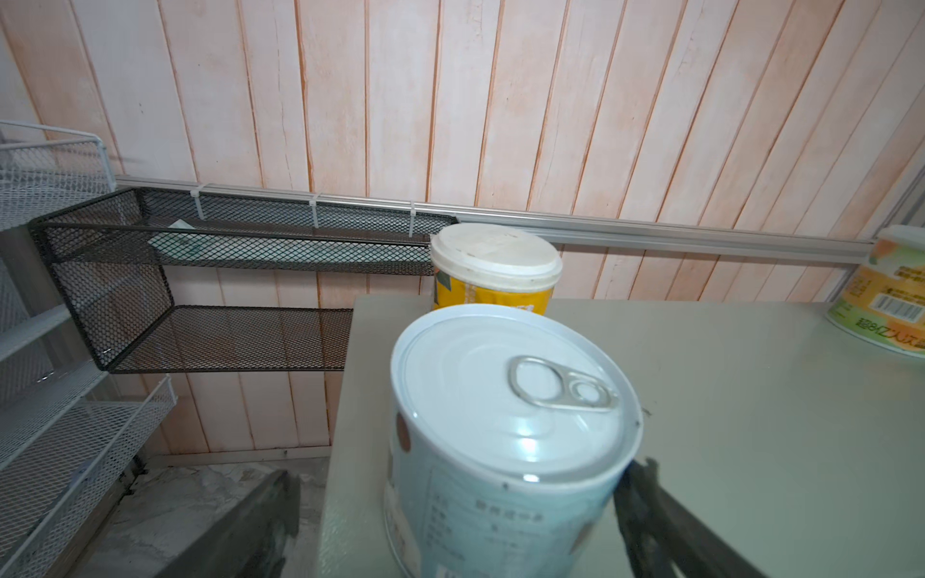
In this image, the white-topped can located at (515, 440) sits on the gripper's right.
